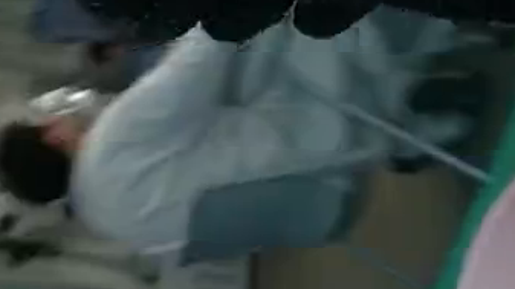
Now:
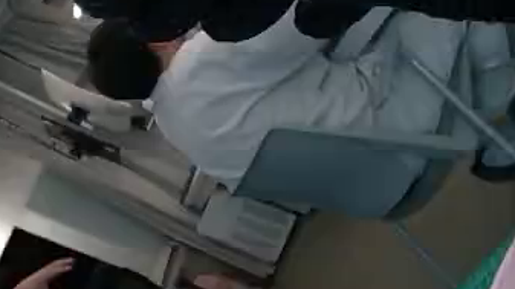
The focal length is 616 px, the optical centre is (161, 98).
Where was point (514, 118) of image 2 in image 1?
[415, 111]
